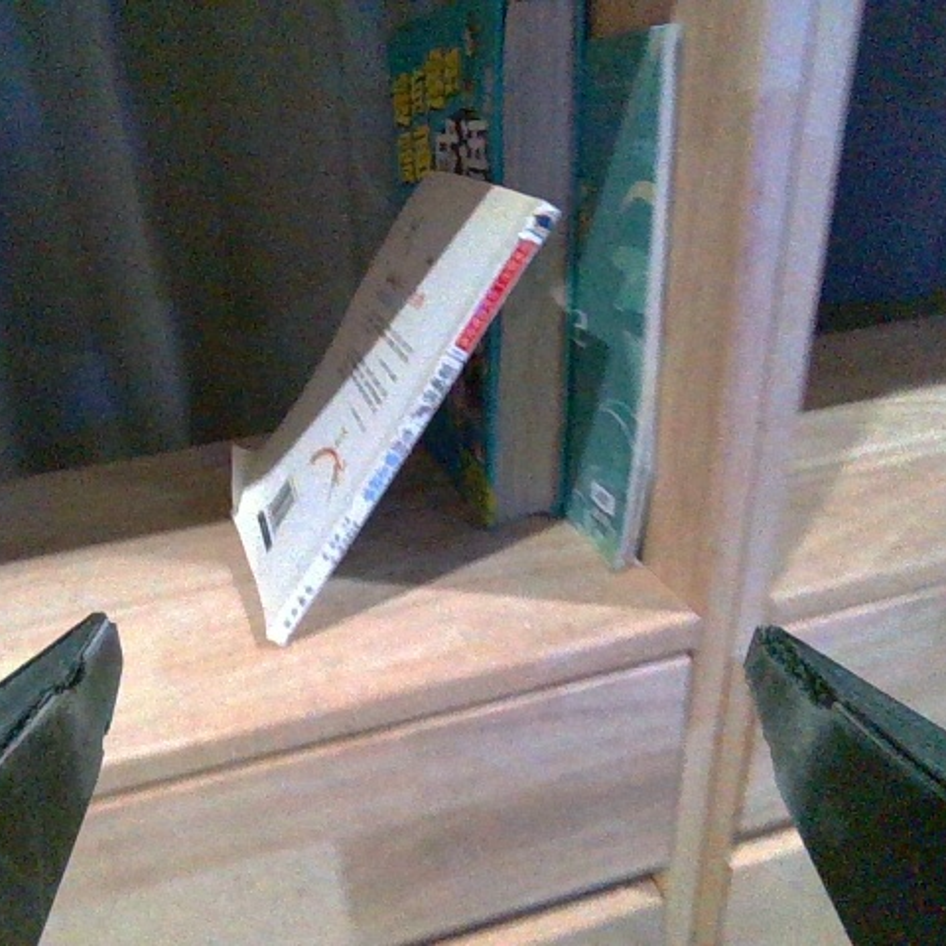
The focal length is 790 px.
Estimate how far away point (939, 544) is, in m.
0.36
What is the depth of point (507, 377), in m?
0.38
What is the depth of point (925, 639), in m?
0.38
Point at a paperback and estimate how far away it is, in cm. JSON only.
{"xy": [389, 395], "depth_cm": 32.6}
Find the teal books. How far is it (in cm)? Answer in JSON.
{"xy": [617, 353], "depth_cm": 33.5}
